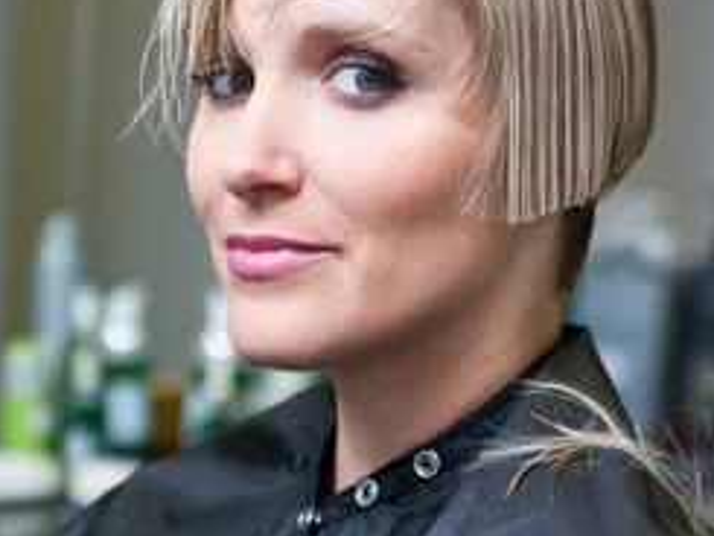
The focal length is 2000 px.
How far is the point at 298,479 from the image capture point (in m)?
1.45

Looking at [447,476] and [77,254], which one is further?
[77,254]

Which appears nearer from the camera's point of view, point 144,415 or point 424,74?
point 424,74

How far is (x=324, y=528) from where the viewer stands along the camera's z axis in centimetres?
134

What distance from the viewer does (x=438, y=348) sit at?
50.6 inches

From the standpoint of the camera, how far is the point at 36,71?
3586 mm

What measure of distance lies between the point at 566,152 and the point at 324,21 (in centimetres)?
17

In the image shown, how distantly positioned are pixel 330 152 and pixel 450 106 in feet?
0.26

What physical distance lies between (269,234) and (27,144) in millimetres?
2448

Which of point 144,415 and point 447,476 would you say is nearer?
point 447,476

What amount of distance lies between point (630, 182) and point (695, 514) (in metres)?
3.79

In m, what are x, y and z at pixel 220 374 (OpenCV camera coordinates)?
(-0.22, 0.17, 3.14)

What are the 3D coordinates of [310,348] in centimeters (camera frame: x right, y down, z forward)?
(-3, 5, 125)

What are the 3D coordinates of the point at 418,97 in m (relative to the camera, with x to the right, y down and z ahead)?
(0.04, -0.10, 1.22)

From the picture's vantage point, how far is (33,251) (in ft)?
11.9

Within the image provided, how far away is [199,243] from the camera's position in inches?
140

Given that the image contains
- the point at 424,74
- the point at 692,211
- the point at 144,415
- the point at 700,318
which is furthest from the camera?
the point at 692,211

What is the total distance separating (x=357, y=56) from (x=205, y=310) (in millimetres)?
2342

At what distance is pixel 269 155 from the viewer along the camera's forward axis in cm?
123

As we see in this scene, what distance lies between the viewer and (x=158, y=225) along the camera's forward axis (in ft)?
11.8

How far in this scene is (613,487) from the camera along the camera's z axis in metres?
1.22

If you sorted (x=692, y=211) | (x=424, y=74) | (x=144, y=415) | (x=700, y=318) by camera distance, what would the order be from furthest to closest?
(x=692, y=211) → (x=700, y=318) → (x=144, y=415) → (x=424, y=74)

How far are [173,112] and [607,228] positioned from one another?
8.22ft
